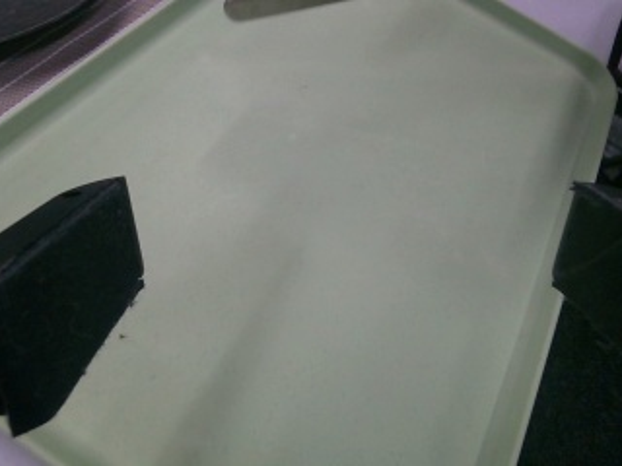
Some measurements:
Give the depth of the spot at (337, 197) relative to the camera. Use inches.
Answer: 8.7 inches
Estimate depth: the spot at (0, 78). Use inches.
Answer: 8.4 inches
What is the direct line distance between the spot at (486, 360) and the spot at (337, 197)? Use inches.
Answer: 4.2 inches
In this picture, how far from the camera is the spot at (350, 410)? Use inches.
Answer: 6.9 inches
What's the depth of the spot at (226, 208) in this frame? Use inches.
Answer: 8.1 inches
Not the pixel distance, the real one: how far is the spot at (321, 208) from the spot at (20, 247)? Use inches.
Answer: 6.4 inches
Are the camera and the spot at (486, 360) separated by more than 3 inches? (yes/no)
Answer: yes
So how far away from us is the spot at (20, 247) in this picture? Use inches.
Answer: 2.4 inches
